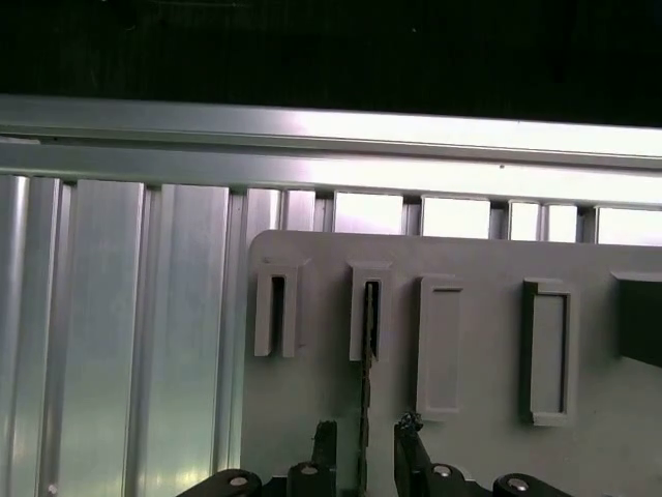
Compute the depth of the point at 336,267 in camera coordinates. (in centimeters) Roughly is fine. 18 centimeters.
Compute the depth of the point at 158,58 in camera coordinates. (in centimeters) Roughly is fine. 88 centimeters.
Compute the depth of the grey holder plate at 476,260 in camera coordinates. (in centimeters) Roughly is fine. 18 centimeters.
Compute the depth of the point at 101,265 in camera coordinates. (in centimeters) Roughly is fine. 18 centimeters.
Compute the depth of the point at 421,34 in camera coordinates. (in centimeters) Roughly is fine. 91 centimeters.
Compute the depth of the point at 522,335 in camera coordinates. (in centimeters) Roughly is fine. 18 centimeters.
